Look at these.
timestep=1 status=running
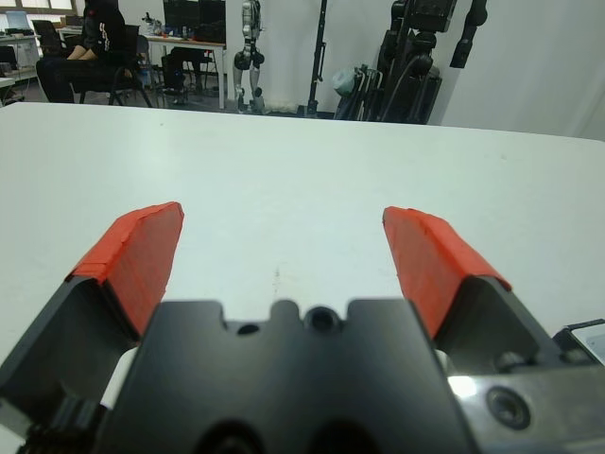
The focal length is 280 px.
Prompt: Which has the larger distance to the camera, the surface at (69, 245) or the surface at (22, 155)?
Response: surface at (22, 155)

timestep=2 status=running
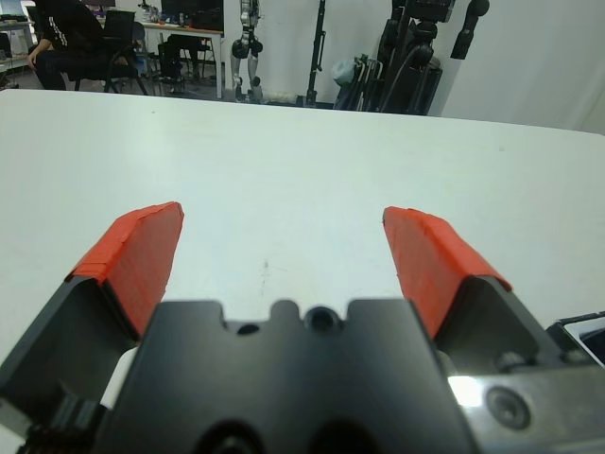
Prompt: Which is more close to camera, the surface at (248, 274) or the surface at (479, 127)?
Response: surface at (248, 274)

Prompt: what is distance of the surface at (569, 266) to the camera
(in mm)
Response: 250

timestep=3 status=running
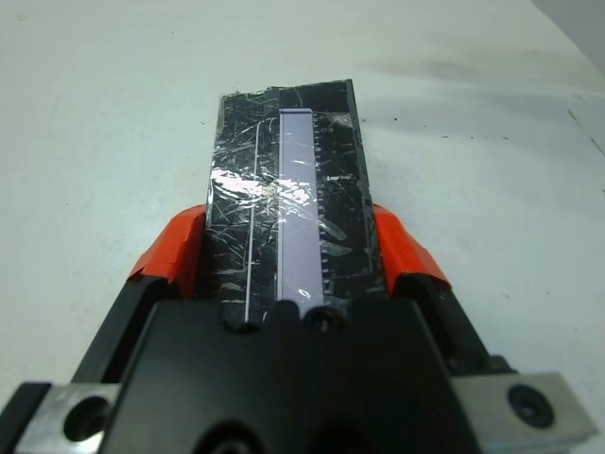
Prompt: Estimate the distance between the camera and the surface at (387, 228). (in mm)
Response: 102

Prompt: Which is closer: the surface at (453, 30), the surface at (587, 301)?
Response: surface at (587, 301)

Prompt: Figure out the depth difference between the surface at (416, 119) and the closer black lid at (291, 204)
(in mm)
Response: 86

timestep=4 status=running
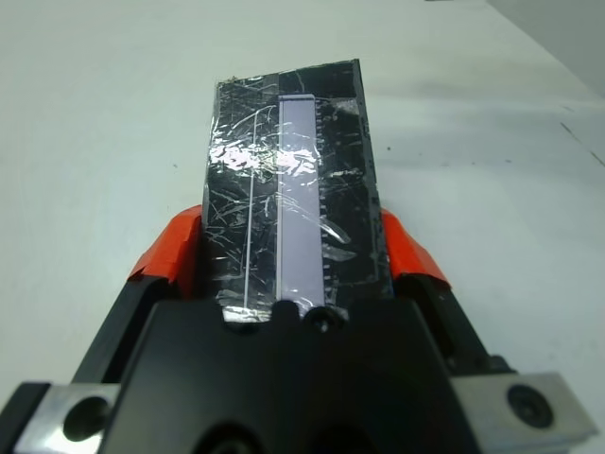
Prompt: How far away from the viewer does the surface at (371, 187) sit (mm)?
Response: 104

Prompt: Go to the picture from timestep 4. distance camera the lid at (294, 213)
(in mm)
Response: 104

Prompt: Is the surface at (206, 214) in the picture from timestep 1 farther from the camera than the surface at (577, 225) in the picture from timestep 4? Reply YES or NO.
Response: YES.

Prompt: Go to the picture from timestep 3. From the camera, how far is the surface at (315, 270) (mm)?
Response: 98

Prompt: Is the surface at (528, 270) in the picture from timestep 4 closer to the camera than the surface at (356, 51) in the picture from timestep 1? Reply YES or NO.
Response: YES.

